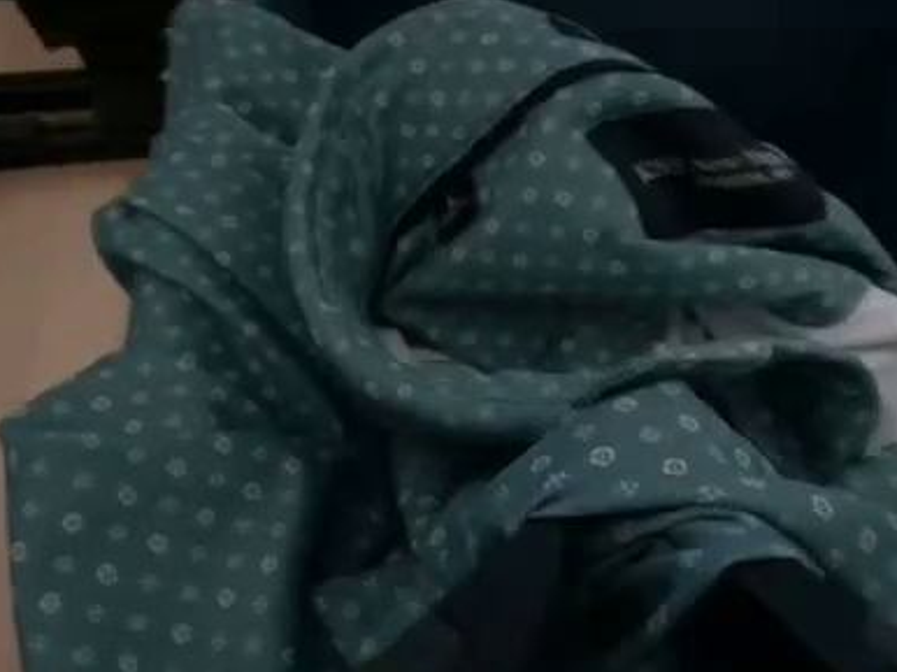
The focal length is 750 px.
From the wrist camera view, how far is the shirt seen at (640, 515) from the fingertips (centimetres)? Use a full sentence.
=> The separation between the fingertips and the shirt seen at (640, 515) measures 0.9 centimetres.
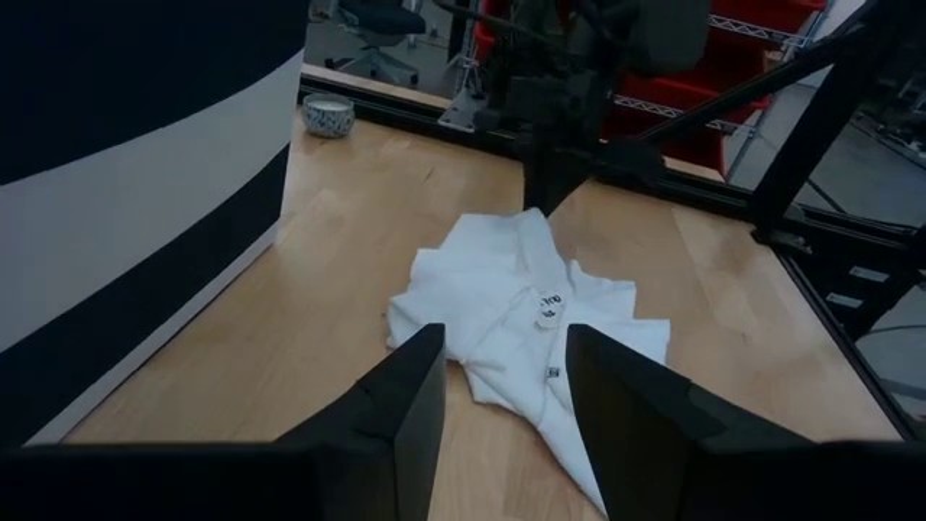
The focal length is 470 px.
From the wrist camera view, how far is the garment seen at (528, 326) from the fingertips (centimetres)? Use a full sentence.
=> The separation between the fingertips and the garment seen at (528, 326) measures 22.2 centimetres.
